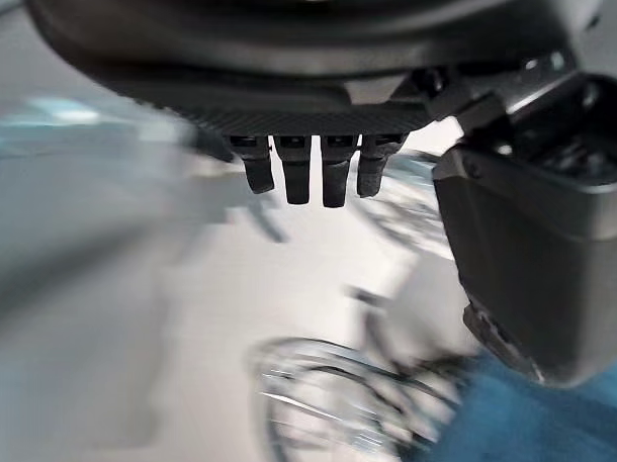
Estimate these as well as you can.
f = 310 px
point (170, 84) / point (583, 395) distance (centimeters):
44.9
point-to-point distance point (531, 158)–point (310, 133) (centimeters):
5.0
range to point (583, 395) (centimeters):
30.4
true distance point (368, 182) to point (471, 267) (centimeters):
11.3
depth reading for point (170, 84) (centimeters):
5.8
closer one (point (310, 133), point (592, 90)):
point (592, 90)
